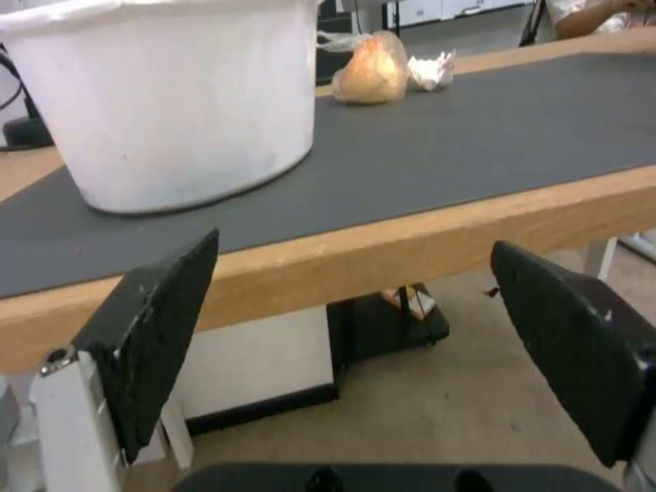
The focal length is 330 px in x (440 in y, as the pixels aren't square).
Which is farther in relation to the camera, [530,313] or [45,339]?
[45,339]

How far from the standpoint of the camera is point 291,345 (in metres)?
1.08

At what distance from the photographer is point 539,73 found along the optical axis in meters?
0.46

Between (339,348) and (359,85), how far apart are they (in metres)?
0.91

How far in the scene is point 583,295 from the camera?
84 mm

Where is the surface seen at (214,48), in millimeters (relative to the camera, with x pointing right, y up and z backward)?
(-62, 82, -181)

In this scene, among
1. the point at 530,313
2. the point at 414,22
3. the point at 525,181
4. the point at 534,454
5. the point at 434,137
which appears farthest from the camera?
the point at 414,22

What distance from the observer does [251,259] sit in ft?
0.56

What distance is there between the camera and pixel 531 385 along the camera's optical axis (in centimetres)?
106.3

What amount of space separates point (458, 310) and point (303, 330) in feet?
2.26

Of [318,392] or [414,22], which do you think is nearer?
[318,392]

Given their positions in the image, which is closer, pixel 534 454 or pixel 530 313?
pixel 530 313

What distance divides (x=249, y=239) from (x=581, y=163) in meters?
0.21

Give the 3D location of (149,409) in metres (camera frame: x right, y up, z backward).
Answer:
(-0.044, -0.030, -0.082)

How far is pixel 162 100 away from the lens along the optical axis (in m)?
0.18

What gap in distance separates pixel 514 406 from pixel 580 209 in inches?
40.05

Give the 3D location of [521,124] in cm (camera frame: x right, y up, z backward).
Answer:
(16.9, 8.1, -28.7)

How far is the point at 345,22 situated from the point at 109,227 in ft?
1.78

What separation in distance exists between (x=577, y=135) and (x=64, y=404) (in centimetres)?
31.3

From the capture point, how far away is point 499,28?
2.98m

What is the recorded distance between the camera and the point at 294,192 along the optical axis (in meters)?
0.22

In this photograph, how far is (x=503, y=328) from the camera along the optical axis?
127.5 centimetres

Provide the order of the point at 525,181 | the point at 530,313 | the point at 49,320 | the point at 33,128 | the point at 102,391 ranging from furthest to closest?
the point at 33,128, the point at 525,181, the point at 49,320, the point at 530,313, the point at 102,391
